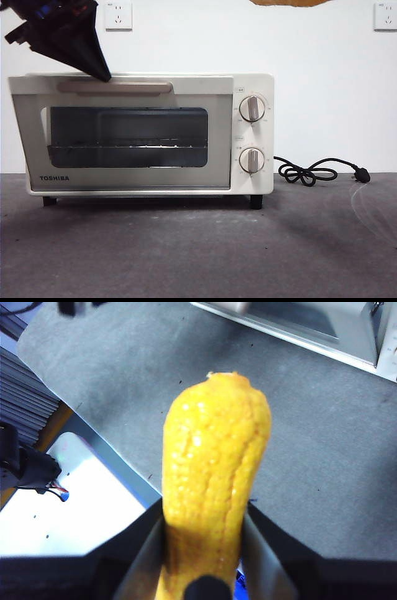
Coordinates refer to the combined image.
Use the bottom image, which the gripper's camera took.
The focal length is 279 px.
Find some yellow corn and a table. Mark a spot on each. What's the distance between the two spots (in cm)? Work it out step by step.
Yellow corn: at (214, 464), depth ≈ 9.1 cm
Table: at (309, 426), depth ≈ 35.1 cm
Difference in the image plane ≈ 13.4 cm
Depth difference = 35.1 − 9.1 = 26.0 cm
Total distance = √(difference in the image plane² + depth difference²) = √(13.4² + 26.0²) = 29.2 cm
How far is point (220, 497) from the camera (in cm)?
9.5
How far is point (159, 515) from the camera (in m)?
0.108
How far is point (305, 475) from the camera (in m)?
0.336
